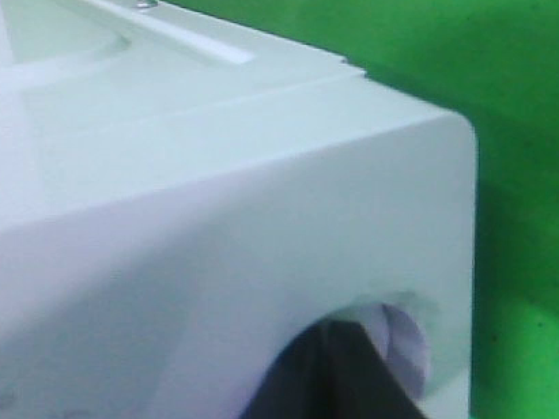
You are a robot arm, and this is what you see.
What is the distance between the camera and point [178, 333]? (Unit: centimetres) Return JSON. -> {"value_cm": 9.3}
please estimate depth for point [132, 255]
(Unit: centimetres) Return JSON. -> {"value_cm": 8.7}
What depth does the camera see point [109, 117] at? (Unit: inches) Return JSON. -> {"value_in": 4.5}
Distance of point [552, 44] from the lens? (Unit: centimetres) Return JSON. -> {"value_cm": 10.9}
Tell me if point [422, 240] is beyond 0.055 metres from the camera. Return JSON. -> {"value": true}
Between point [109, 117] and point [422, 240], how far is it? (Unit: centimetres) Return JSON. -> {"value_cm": 5.5}
